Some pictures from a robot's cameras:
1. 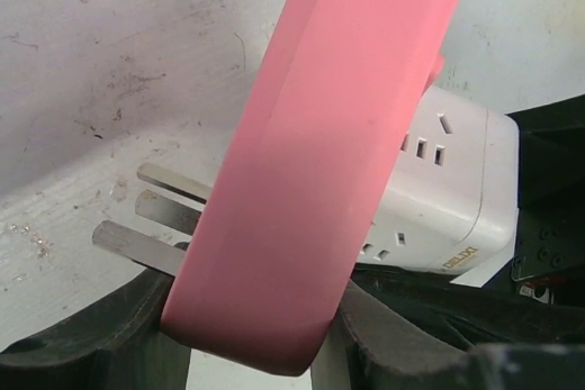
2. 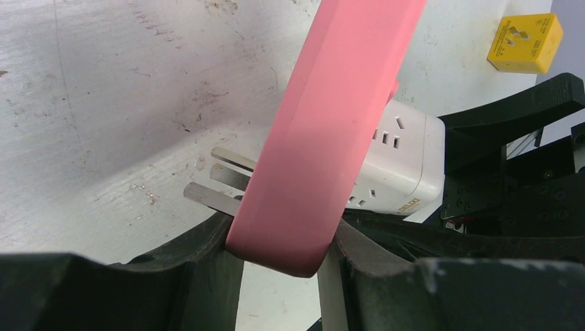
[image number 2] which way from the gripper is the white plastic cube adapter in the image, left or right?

right

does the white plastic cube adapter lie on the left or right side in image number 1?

right

